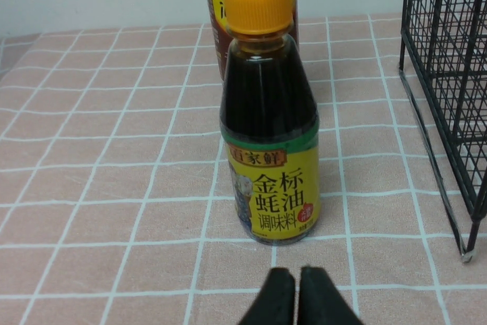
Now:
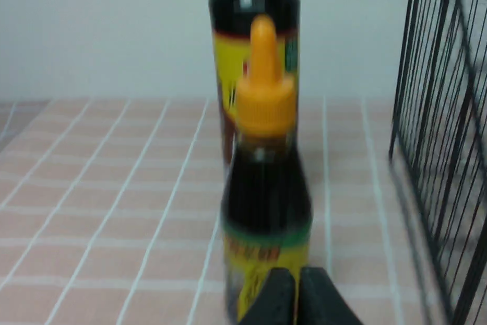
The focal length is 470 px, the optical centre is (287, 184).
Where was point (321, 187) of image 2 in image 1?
[328, 99]
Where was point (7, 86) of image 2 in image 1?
out of view
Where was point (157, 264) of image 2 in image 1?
[164, 182]
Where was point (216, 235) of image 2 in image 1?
[222, 150]
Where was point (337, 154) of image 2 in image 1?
[341, 67]
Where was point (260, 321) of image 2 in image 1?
on the gripper
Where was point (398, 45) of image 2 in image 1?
out of view
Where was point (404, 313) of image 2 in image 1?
[419, 212]
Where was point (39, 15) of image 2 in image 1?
out of view
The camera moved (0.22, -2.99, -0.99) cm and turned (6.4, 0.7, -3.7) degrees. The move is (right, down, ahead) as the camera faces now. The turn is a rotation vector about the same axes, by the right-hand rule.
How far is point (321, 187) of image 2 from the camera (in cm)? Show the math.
Same point in image 1: (328, 99)
Lens distortion: small
With the camera's turn undone = (328, 99) rotated by (-6.4, -0.7, 3.7) degrees = (325, 155)
Shift in y = 155 − 187 = -32 px
Pixels from centre = 155 − 184 = -29 px
Depth = (focal length × move down − pixels from centre × move ahead) / shift = (470 × (-2.99) − (-29) × (-0.99)) / (-32) = (-1405.3 − 28.71) / (-32) = -1434.01 / (-32) = 44.8 cm
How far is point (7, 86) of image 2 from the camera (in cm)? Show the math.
Same point in image 1: out of view, so can't triangulate
Estimated depth ≈ 58.6 cm
